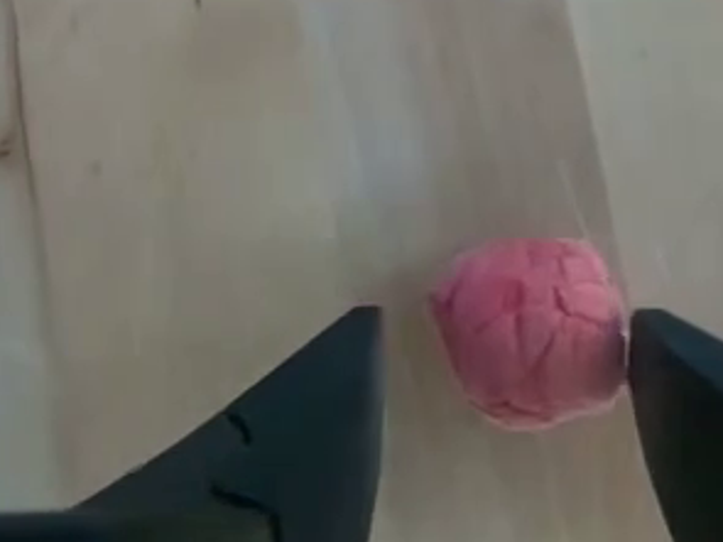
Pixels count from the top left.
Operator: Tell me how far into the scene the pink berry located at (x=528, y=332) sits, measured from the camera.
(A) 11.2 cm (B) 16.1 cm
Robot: (A)
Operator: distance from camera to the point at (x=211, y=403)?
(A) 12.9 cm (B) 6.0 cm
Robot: (A)
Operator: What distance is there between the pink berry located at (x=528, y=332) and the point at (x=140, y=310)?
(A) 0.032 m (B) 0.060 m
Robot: (B)
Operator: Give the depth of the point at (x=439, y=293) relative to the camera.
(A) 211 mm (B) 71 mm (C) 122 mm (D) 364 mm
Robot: (C)
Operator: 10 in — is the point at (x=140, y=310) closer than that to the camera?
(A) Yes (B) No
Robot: (A)
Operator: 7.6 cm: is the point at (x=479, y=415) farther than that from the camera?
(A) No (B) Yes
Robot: (B)
